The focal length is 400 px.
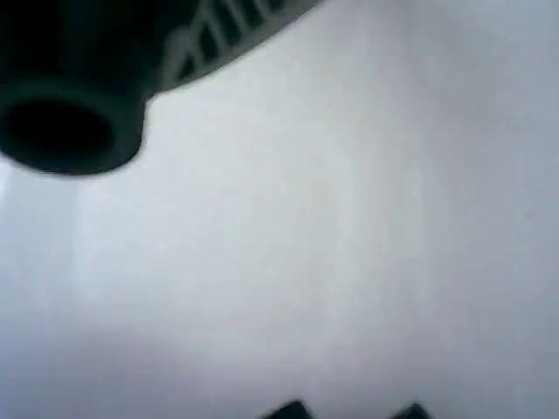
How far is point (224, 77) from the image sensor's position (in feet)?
0.291

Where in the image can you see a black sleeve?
(65, 122)
